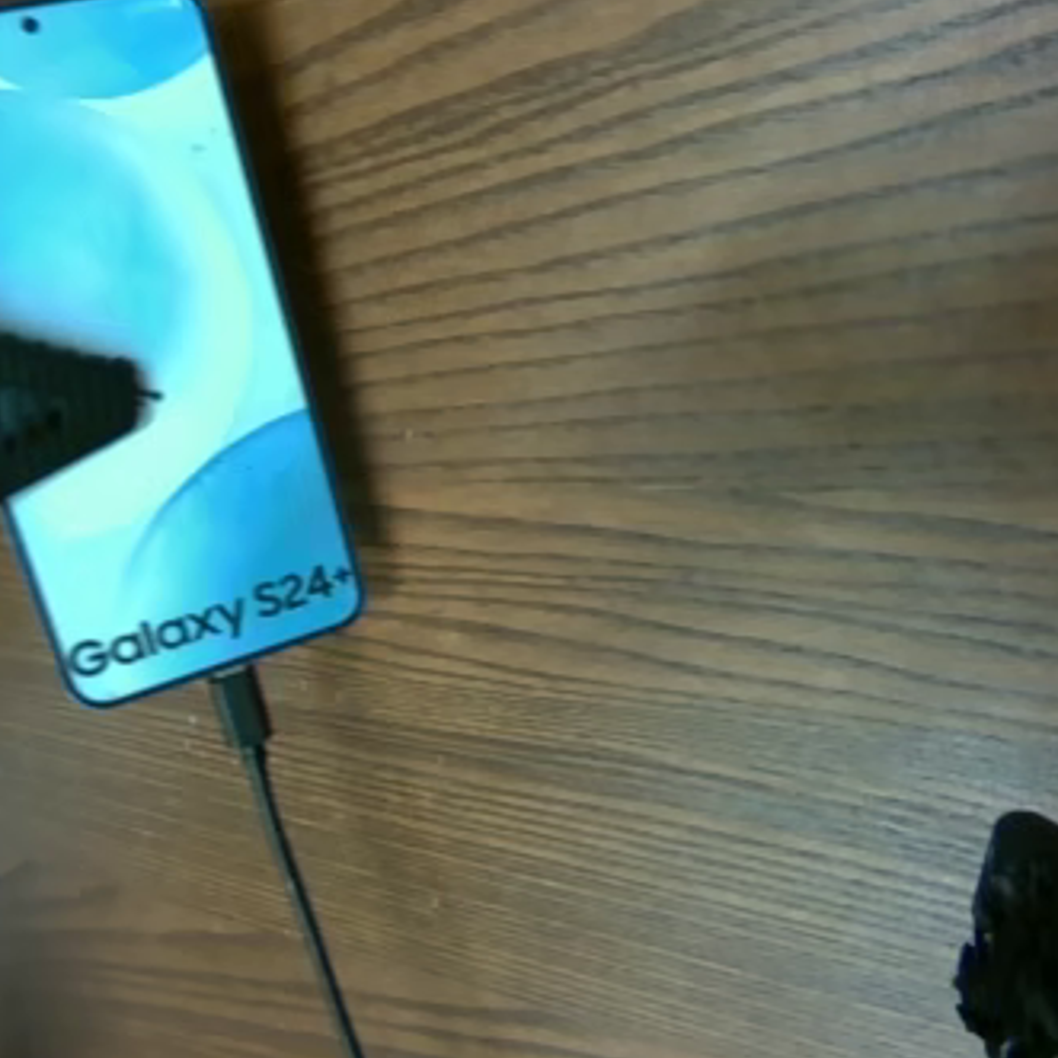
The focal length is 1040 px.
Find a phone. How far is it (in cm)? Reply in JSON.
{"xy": [46, 116], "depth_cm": 21.8}
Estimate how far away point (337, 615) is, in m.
0.257
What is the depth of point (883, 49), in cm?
19.3
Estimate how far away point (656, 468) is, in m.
0.238
